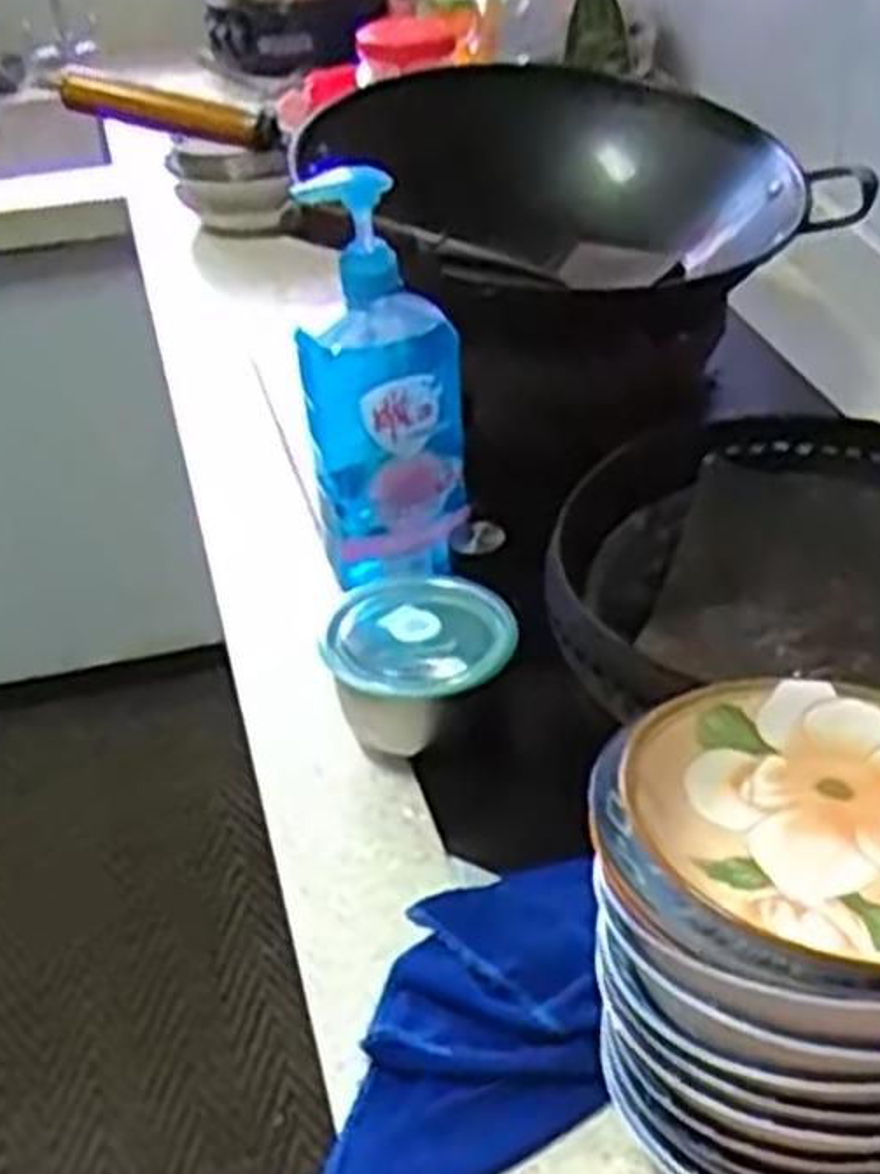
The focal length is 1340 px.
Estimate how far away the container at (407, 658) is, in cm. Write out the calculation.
Edges: (319, 645), (518, 645)
Actual span ≈ 12.0 cm
Span in the image = 518 - 319 = 199 px
Distance from the camera = focal length * actual span / span in the image = 1340 * 12.0 / 199 = 80.8 cm
